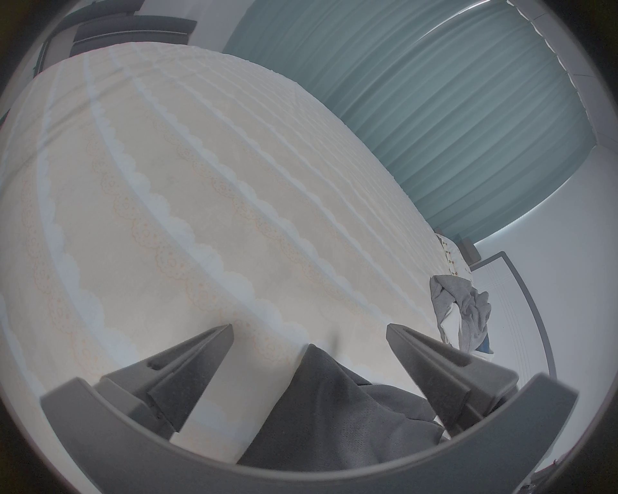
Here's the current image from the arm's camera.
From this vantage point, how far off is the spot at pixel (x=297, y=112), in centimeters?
40.9
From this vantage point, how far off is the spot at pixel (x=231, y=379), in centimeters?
7.8
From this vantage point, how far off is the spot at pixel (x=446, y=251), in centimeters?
93.3
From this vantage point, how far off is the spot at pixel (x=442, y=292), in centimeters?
36.4
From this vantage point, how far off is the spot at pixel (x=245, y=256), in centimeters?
12.4
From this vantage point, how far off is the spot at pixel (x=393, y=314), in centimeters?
21.3
